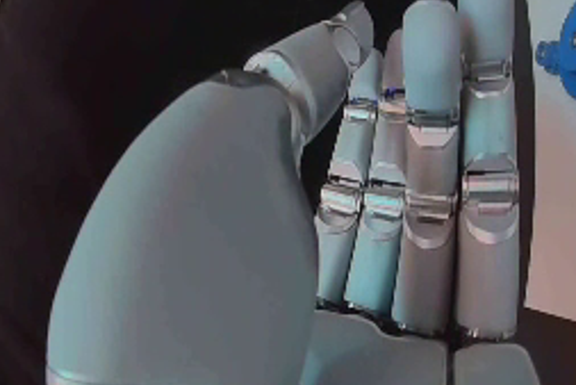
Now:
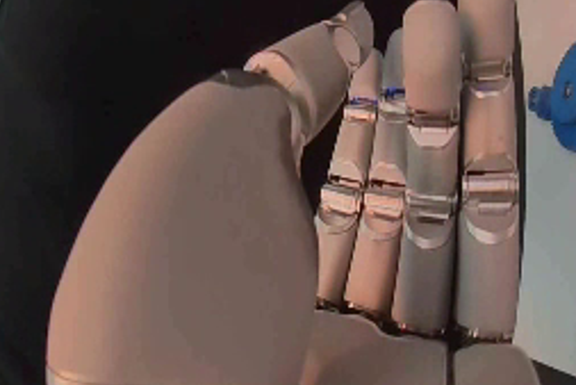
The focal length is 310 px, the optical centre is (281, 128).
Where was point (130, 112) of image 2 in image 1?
[138, 92]
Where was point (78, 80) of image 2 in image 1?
[85, 63]
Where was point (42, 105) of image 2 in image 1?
[49, 90]
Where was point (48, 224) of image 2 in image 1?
[58, 207]
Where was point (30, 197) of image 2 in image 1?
[39, 181]
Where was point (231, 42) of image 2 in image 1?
[237, 18]
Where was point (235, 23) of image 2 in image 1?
[241, 0]
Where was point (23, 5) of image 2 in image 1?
out of view
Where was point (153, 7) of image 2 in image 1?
out of view
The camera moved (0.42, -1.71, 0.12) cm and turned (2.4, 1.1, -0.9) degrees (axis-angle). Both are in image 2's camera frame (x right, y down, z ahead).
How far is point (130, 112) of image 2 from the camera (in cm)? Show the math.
Match in image 1: (138, 92)
Lens distortion: too large to triangulate
Depth ≈ 75.5 cm
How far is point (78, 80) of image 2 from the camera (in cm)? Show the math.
Match in image 1: (85, 63)
Lens distortion: too large to triangulate
Depth ≈ 80.8 cm
